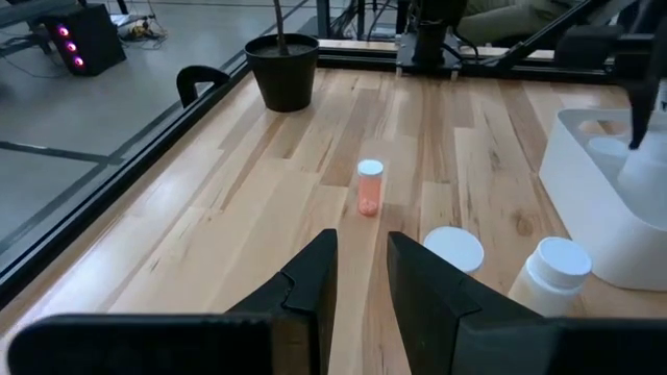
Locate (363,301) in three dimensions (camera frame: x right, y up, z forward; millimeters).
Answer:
(24, -99, 299)

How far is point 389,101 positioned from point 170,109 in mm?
2236

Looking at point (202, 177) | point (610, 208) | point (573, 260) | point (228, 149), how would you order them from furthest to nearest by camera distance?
point (228, 149) → point (202, 177) → point (610, 208) → point (573, 260)

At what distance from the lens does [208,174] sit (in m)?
0.444

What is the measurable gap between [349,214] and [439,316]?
1.046 feet

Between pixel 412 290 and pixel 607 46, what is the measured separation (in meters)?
0.315

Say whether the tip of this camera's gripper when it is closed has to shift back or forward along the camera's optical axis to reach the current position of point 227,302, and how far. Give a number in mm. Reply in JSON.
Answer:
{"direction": "forward", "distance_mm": 192}

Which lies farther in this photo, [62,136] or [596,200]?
[62,136]

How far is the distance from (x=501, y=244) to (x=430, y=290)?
0.317 meters

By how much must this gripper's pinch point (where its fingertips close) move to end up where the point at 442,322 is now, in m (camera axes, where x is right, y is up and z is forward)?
(0.009, -0.005, -0.048)

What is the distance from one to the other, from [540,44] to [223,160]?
23.21 inches

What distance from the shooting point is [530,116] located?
54.2 cm

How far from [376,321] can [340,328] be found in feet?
0.103

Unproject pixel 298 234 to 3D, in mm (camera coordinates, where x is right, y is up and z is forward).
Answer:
(-40, -47, 360)

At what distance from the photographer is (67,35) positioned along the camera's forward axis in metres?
2.711

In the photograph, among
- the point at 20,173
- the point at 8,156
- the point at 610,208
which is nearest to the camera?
the point at 610,208

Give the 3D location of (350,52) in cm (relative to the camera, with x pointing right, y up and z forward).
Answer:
(3.2, 30.4, 74.3)

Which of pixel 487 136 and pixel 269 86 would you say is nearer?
pixel 487 136

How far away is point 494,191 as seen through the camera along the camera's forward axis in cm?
40.6

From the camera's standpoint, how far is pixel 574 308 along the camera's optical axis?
0.944ft

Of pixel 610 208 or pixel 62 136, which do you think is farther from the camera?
pixel 62 136

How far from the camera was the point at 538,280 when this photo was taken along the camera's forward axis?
25.2 centimetres

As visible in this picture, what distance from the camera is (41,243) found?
1.112ft

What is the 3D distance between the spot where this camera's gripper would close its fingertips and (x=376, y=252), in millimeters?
236

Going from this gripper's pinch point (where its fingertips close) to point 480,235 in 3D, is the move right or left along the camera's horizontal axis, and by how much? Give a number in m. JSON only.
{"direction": "right", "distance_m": 0.142}

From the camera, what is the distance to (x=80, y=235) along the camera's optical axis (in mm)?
365

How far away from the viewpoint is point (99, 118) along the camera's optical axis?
2.333 m
